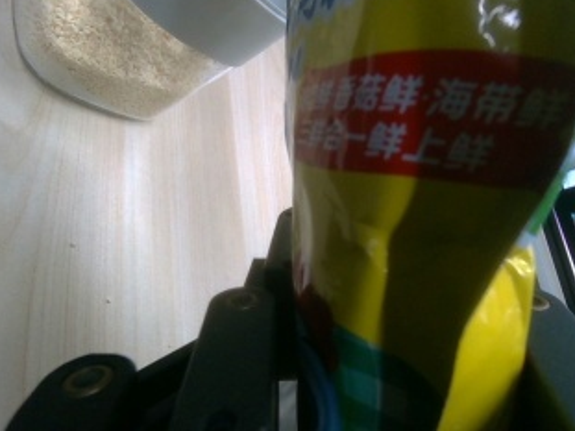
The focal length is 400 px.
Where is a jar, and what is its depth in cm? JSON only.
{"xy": [119, 50], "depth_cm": 16.4}
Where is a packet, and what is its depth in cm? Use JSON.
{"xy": [433, 172], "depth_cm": 5.3}
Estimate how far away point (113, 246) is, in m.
0.181
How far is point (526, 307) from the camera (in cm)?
6.1
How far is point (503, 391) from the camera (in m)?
0.062
